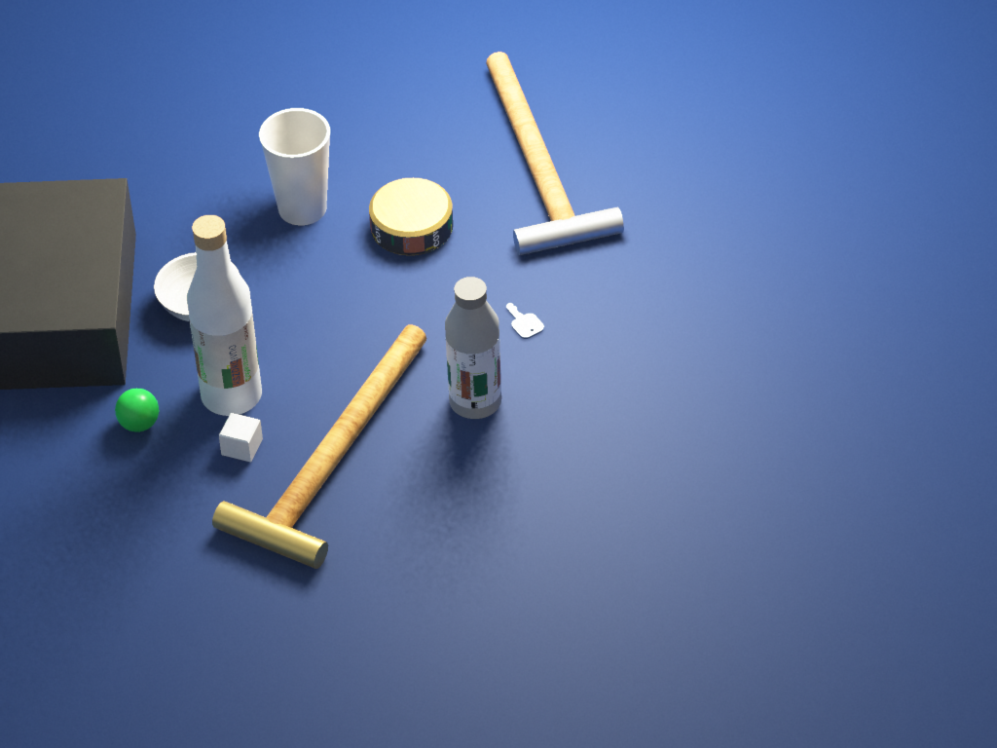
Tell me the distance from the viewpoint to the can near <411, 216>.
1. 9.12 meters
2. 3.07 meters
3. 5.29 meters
2
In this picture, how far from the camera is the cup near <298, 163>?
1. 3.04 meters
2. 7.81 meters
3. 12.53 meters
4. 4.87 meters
1
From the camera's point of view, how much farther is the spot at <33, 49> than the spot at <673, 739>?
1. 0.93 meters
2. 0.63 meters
2
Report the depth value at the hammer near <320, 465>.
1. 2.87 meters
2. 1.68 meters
1
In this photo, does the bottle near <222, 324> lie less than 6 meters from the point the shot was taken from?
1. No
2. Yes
2
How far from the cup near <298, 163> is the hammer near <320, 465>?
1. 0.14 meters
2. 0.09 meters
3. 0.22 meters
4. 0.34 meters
4
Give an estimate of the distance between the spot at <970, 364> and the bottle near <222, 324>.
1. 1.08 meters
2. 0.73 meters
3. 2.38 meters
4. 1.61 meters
2
